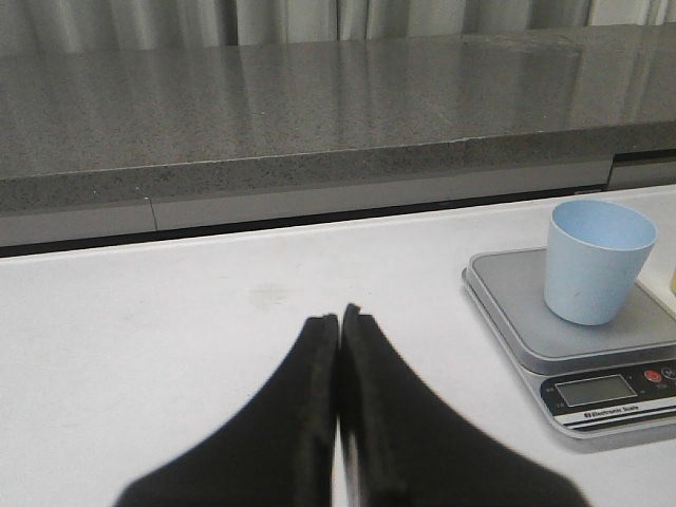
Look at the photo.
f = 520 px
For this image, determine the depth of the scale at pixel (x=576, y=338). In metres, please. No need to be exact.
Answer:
Along the camera's viewing axis, the scale at pixel (x=576, y=338) is 0.41 meters out.
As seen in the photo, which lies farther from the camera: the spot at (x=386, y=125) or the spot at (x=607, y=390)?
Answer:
Of the pair the spot at (x=386, y=125) and the spot at (x=607, y=390), the one farther out is the spot at (x=386, y=125).
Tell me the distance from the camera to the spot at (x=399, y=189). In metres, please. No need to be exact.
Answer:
The estimated depth of the spot at (x=399, y=189) from the camera is 0.64 meters.
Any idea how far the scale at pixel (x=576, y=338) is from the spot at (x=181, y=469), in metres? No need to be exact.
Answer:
From the scale at pixel (x=576, y=338) to the spot at (x=181, y=469) it is 0.41 meters.
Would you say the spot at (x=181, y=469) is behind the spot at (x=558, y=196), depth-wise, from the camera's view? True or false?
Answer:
false
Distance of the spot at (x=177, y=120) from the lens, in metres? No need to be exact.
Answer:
From the look of it, the spot at (x=177, y=120) is 0.69 meters from the camera.
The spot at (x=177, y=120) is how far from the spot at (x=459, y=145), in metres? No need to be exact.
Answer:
A straight line from the spot at (x=459, y=145) to the spot at (x=177, y=120) would be 0.37 meters long.
